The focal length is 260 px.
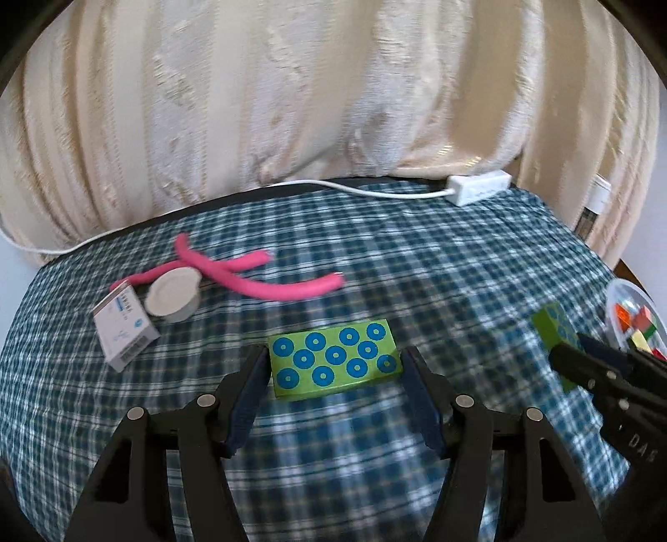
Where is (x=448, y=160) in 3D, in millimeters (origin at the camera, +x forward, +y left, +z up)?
(371, -194, 207)

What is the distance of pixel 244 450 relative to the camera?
14.0cm

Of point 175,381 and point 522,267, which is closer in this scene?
point 175,381

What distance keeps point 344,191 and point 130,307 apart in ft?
1.131

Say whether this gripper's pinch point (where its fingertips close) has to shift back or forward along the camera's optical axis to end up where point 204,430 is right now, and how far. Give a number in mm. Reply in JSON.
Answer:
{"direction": "back", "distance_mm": 71}

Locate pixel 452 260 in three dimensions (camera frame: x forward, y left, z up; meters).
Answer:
(0.274, -0.137, 0.025)

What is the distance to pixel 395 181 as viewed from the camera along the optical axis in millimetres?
416

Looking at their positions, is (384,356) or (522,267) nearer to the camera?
(384,356)

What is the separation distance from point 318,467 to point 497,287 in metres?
0.244

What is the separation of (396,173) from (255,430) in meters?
0.415

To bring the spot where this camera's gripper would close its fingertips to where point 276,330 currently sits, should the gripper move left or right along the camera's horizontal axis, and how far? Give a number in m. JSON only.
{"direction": "left", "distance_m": 0.050}

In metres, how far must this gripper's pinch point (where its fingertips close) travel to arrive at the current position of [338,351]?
0.016

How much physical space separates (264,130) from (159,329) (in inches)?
12.13

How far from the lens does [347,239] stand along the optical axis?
0.303 meters

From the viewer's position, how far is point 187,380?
0.174 m

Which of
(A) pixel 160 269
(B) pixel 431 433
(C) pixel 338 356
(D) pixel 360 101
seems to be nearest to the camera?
(B) pixel 431 433

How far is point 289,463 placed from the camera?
0.443 feet

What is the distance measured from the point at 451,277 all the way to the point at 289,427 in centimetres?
21.2

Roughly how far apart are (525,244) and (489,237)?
0.066m

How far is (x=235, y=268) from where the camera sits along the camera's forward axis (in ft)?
0.817

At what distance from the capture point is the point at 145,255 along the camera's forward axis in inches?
11.78

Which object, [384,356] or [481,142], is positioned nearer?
[384,356]

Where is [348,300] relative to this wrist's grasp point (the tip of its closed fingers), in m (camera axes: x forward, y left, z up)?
(0.105, -0.013, 0.018)

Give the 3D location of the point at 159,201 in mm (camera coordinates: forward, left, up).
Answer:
(366, 313, 144)

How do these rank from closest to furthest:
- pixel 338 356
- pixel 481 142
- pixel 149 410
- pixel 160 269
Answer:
pixel 338 356, pixel 149 410, pixel 160 269, pixel 481 142

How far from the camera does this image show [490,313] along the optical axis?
21.6 cm

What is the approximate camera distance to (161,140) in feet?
0.934
